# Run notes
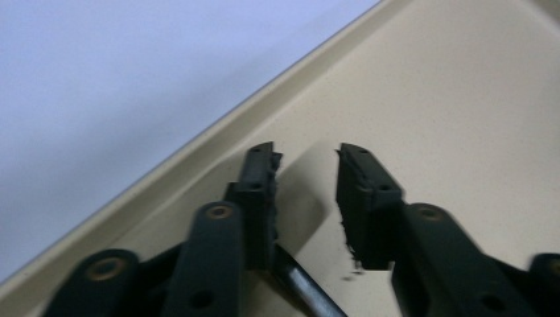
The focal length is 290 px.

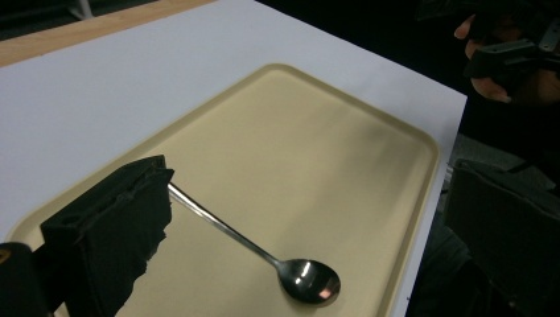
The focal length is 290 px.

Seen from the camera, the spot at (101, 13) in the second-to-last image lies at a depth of 4.8 inches.
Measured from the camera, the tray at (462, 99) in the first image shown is 6.2 inches away.
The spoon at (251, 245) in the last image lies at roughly 9.6 inches from the camera.
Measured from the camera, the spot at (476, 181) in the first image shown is 5.5 inches away.
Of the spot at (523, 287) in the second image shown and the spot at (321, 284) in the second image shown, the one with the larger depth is the spot at (321, 284) in the second image shown.
